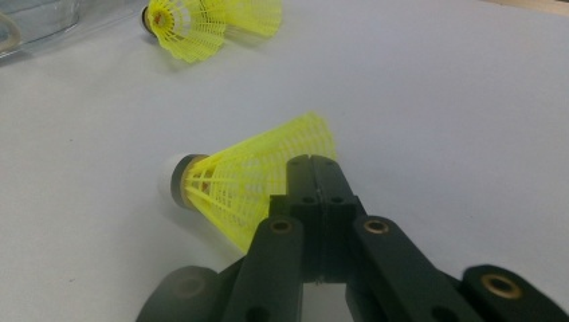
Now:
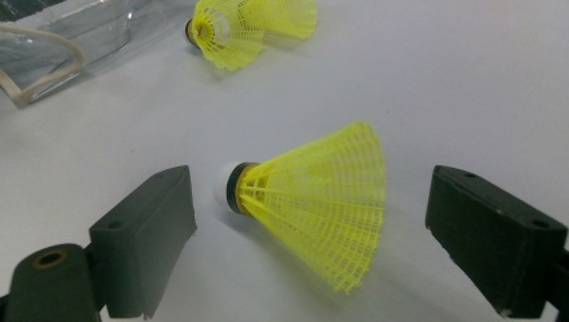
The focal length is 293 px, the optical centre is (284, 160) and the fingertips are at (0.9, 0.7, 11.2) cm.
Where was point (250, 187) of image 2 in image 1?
[196, 178]
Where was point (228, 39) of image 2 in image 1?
[188, 30]
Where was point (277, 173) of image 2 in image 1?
[224, 162]
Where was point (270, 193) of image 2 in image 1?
[215, 183]
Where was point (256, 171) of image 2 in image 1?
[205, 162]
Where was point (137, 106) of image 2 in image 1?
[81, 92]
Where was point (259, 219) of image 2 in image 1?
[204, 211]
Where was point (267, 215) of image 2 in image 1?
[212, 207]
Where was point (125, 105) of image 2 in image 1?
[67, 90]
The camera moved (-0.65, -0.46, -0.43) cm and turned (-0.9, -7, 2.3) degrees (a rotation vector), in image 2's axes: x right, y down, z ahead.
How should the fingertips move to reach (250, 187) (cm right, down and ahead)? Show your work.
Same point in image 1: (196, 178)
Lens distortion: small
Corrected for the turn = (196, 178) rotated by (0.9, 7, -2.3) degrees = (235, 176)
Shift in x = 235 - 250 = -15 px
Pixels from centre = 235 - 284 = -49 px
Depth = (focal length · move right - pixels from centre · move ahead) / shift = (293 · (-0.65) - (-49) · (-0.43)) / (-15) = (-190.45 - 21.07) / (-15) = -211.52 / (-15) = 14.1 cm
Right of the camera = (x - centre x) · depth / focal length = (250 - 284) · 14.1 / 293 = -1.6 cm
Down from the camera = (y - centre y) · depth / focal length = (187 - 160) · 14.1 / 293 = 1.3 cm
From the fingertips = (right, down, depth) - fingertips = (-1.6, 1.3, 14.1) - (0.9, 0.7, 11.2) = (-2.5, 0.6, 2.9) cm
If I closed now, would that point be between the fingertips? no
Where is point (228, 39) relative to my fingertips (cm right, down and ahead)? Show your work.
Same point in image 1: (188, 30)
Lens distortion: small
Corrected for the turn = (188, 30) rotated by (0.9, 7, -2.3) degrees = (221, 32)
Shift in x = 221 - 228 = -7 px, too small to triangulate
Depth ≈ 26.9 cm
Right of the camera = (x - centre x) · depth / focal length = (228 - 284) · 26.9 / 293 = -5.1 cm
Down from the camera = (y - centre y) · depth / focal length = (39 - 160) · 26.9 / 293 = -11.1 cm
From the fingertips = (right, down, depth) - fingertips = (-5.1, -11.1, 26.9) - (0.9, 0.7, 11.2) = (-6.0, -11.8, 15.7) cm
If I closed now, would that point be between the fingertips? no
